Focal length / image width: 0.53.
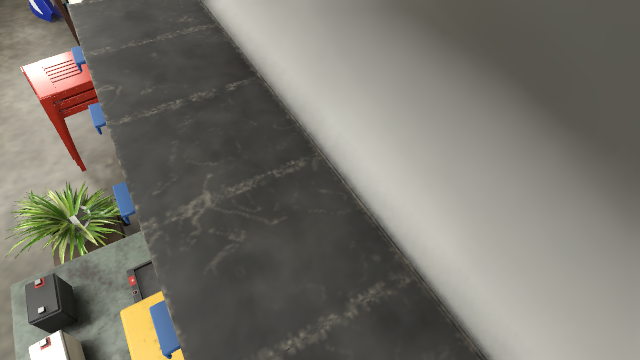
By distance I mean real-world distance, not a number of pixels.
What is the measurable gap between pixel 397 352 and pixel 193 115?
28.5cm

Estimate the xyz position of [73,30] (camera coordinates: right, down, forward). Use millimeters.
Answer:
(-1605, -973, 2277)

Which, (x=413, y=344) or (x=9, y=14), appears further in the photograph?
(x=9, y=14)

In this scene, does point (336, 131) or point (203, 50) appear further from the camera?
point (203, 50)

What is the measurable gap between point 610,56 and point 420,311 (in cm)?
19.0

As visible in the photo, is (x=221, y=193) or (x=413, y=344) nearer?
(x=413, y=344)

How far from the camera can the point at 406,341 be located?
9.18 inches

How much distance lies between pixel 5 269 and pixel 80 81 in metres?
1.103

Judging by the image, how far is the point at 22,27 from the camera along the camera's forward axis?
10.911ft

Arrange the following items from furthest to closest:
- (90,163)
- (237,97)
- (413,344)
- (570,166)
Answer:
(90,163) > (237,97) > (413,344) > (570,166)

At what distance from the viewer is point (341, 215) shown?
0.958 feet

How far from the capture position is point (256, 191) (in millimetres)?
303

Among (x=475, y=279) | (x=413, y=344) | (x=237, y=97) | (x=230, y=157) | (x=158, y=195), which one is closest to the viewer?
(x=475, y=279)

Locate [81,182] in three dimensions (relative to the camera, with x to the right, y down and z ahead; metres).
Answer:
(-1.536, 0.016, 2.252)

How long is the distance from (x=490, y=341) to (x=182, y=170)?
0.273 meters

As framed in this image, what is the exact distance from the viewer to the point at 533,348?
7.54 inches

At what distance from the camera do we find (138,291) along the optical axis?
1.001 metres

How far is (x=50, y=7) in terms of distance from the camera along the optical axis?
11.065 feet

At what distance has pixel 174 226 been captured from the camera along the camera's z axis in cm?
27.8

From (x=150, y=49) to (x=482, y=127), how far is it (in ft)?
1.343

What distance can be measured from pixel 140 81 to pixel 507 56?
1.230ft

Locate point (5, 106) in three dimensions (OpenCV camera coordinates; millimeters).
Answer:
(-2385, -557, 2652)

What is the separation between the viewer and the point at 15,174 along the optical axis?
89.27 inches
